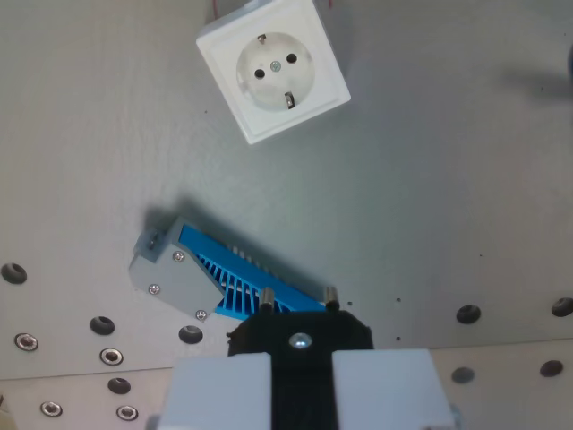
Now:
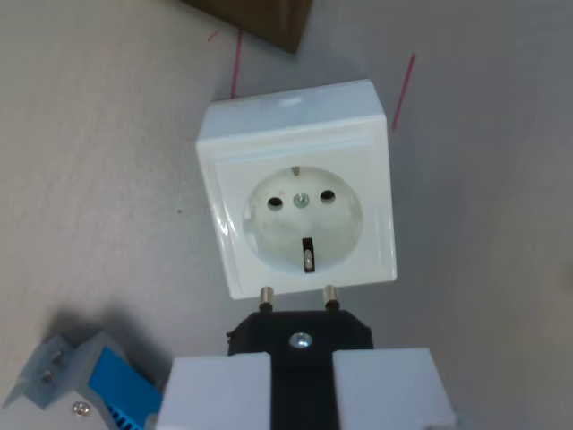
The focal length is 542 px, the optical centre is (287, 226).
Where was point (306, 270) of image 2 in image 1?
[289, 107]
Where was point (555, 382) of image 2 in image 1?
[514, 169]
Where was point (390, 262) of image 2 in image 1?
[344, 88]
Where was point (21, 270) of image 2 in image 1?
[115, 184]
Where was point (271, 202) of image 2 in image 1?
[257, 74]
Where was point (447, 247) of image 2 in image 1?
[396, 84]
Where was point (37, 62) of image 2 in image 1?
[89, 33]
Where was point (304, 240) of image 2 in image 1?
[286, 94]
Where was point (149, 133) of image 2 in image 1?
[171, 61]
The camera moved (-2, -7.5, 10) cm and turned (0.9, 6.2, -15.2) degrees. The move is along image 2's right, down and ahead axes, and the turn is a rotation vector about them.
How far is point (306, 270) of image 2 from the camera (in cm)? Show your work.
Same point in image 1: (289, 107)
Lens distortion: small
Corrected for the turn = (289, 107) rotated by (-0.9, -6.2, 15.2) degrees = (261, 112)
Shift in y = 112 - 270 = -158 px
Pixels from centre = 112 - 226 = -114 px
Depth = (focal length · move down - pixels from centre · move ahead) / shift = (542 · (-7.5) - (-114) · 10) / (-158) = (-4065 - (-1140)) / (-158) = -2925 / (-158) = 18.5 cm
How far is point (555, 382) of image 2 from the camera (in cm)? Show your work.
Same point in image 1: (514, 169)
Lens distortion: small
Corrected for the turn = (514, 169) rotated by (-0.9, -6.2, 15.2) degrees = (454, 231)
Shift in y = 231 - 382 = -151 px
Pixels from centre = 231 - 226 = 5 px
Depth = (focal length · move down - pixels from centre · move ahead) / shift = (542 · (-7.5) - 5 · 10) / (-151) = (-4065 - 50) / (-151) = -4115 / (-151) = 27.3 cm
